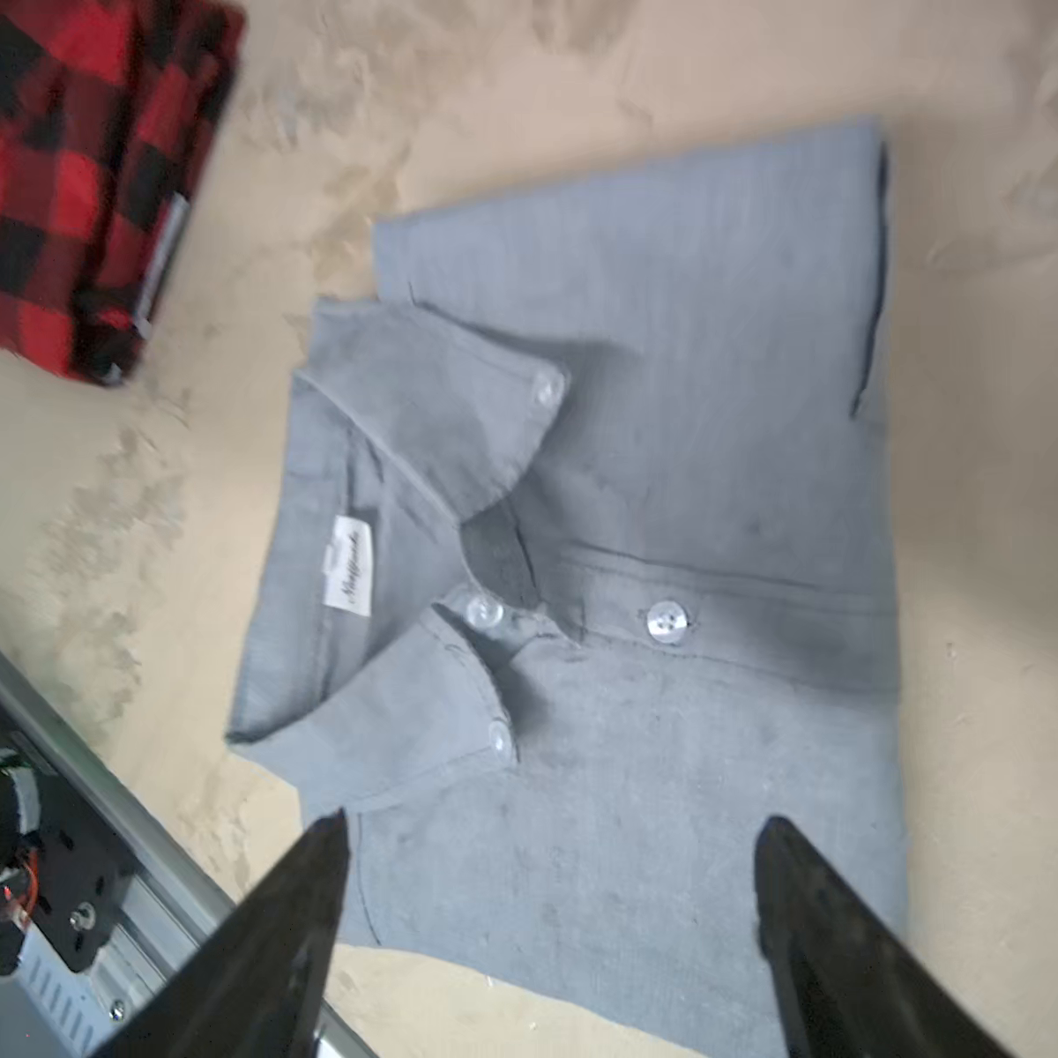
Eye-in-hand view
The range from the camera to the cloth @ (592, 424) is 7.2 in.
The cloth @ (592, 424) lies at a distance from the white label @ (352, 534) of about 3.8 in.
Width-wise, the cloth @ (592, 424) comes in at 8.3 in.
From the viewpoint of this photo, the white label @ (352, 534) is 8.6 in away.
